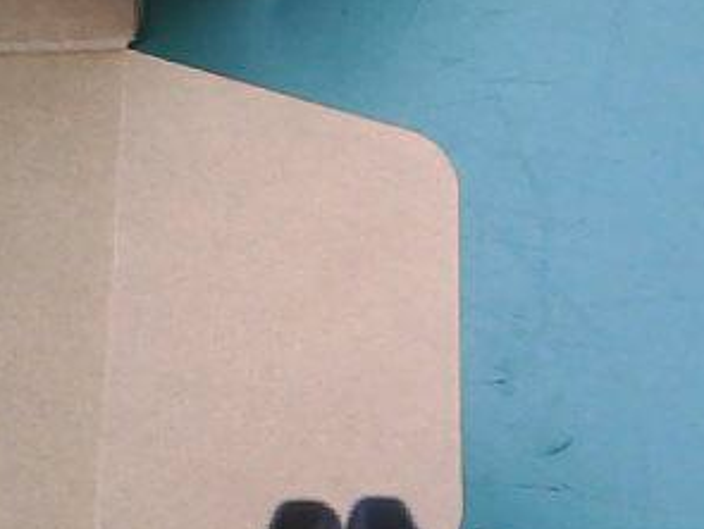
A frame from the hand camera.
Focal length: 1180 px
So how far away from us is the point at [189, 227] in this picture?
A. 17.6 cm B. 33.7 cm

B. 33.7 cm

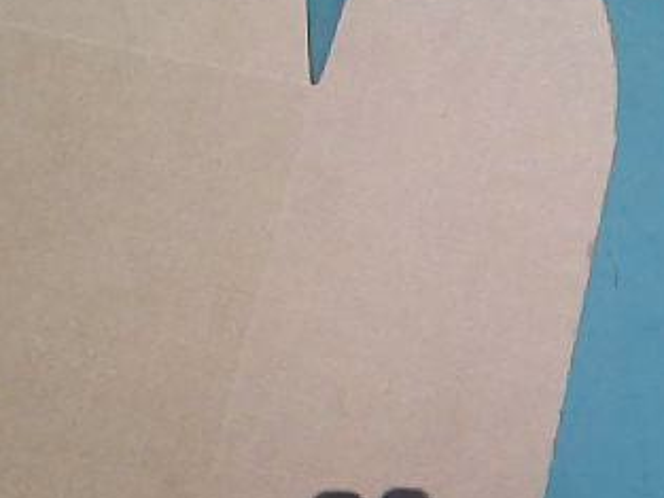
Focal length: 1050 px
So how far away from us is the point at [418, 342] in this picture?
A. 7.0 cm B. 15.1 cm C. 32.7 cm

C. 32.7 cm

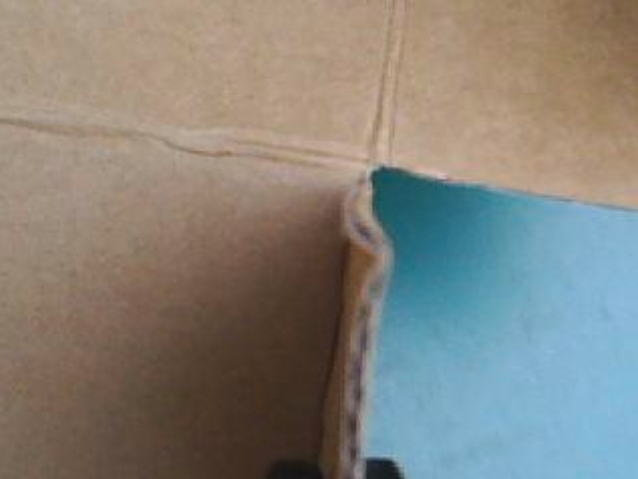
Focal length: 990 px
So how far away from us is the point at [469, 310] in this picture?
A. 12.7 cm B. 6.4 cm C. 25.3 cm

C. 25.3 cm

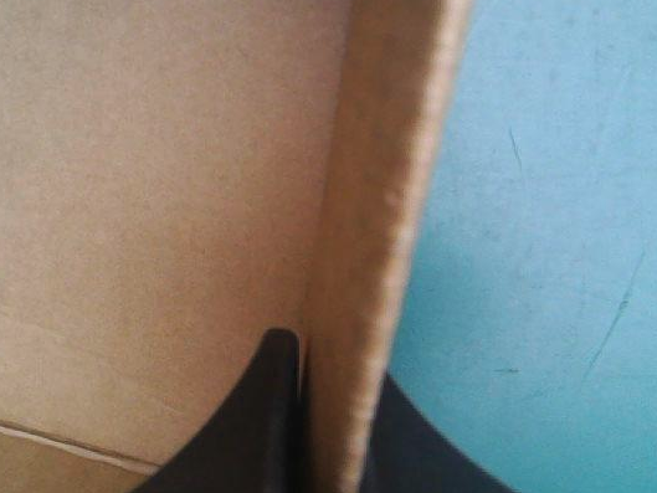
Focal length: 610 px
So how far away from us is the point at [250, 203] in this picture?
A. 10.0 cm B. 51.3 cm C. 17.3 cm D. 29.8 cm

C. 17.3 cm

